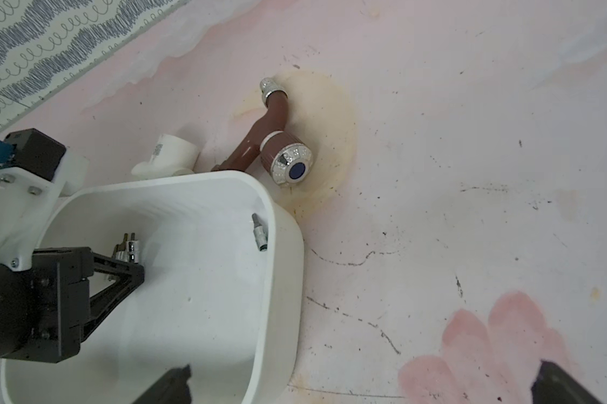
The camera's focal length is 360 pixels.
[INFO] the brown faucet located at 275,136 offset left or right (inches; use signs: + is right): -2.8
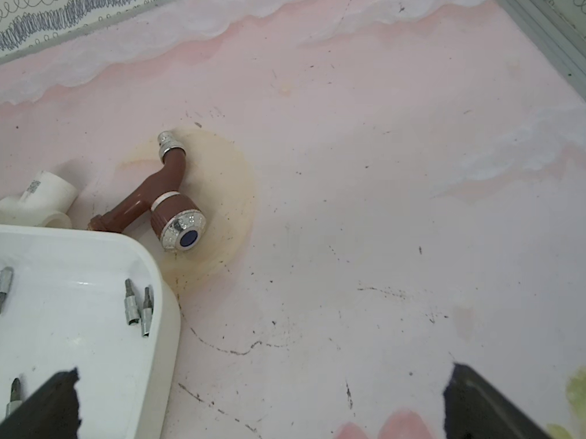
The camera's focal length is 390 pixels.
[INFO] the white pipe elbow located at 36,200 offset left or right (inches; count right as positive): -7.4
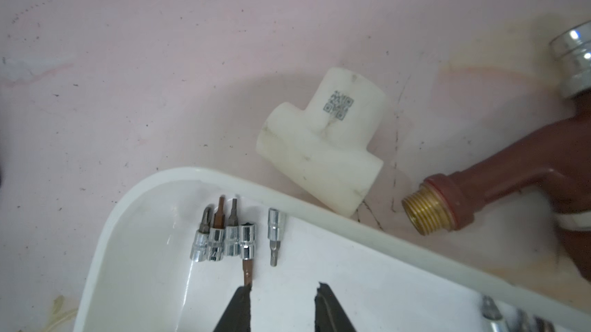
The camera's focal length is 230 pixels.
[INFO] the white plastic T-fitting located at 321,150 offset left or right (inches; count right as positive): 0.7
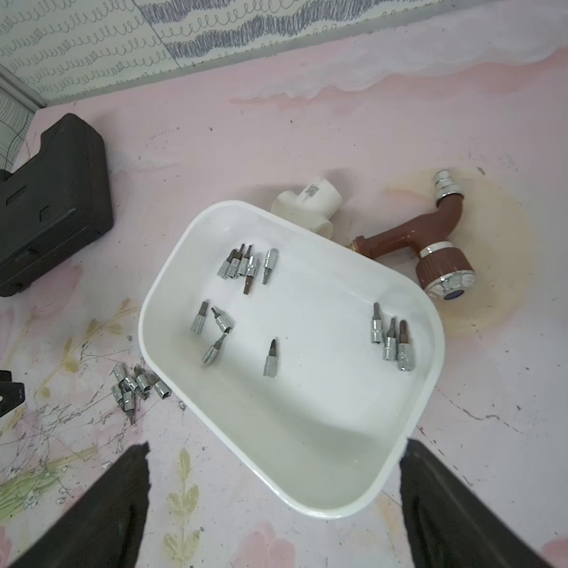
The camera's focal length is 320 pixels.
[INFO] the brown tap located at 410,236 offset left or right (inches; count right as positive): 4.6
